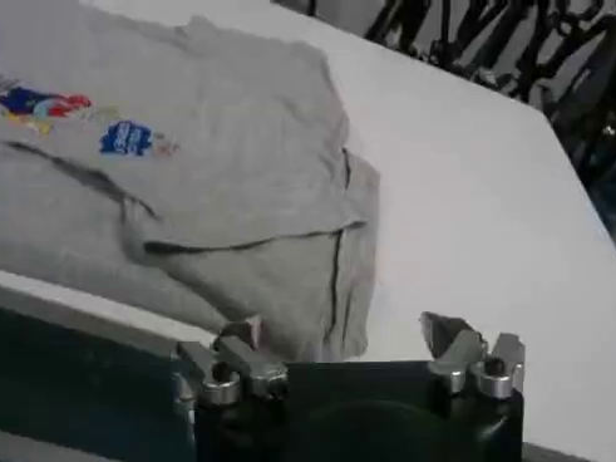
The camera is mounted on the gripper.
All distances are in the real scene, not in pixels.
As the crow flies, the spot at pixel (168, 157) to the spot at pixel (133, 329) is 15.3 cm.
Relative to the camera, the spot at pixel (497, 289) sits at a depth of 35.2 cm.
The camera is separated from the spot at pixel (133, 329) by 25.2 cm.
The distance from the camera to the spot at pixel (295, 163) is 38.9 cm.
